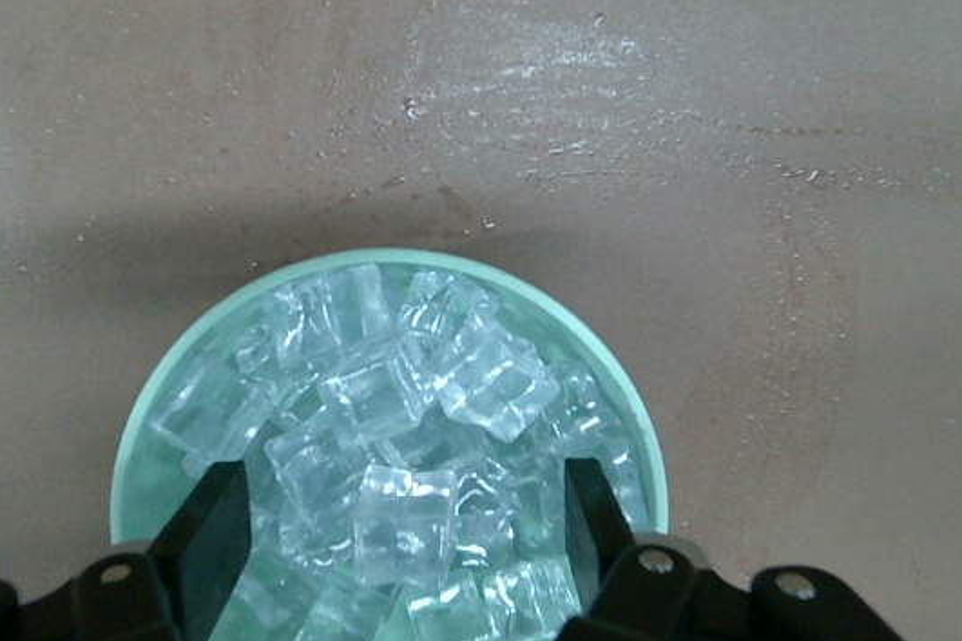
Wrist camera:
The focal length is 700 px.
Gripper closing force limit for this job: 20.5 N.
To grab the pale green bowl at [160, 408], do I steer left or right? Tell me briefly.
Left, judging by the image.
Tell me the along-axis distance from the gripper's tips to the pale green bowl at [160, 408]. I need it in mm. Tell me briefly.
About 5 millimeters.
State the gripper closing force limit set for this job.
20.5 N
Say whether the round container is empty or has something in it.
The round container is filled with clear, ice-like cubes.
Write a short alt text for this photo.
A robot gripper reaches over a pale green bowl of clear cubes on a brownish surface dotted with water droplets.
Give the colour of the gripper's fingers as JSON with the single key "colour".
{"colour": "black"}
